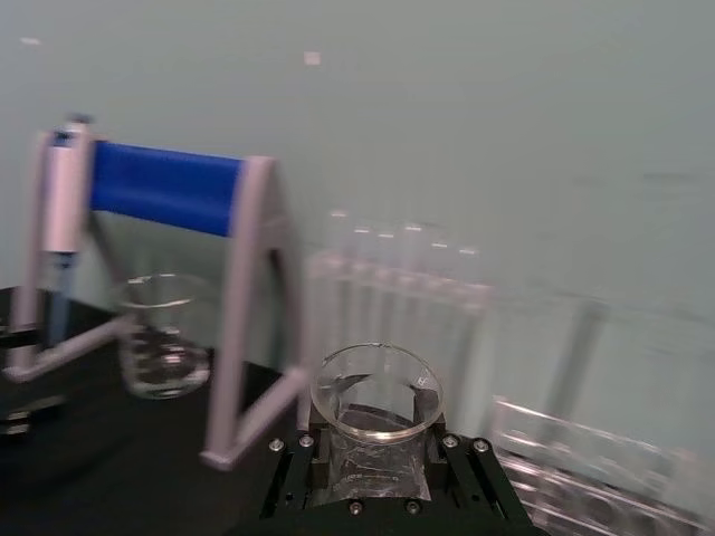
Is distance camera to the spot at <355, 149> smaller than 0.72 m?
yes
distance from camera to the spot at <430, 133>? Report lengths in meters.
approximately 0.389 m
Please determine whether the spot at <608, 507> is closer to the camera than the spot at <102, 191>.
yes
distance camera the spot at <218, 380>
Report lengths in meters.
approximately 0.392 m
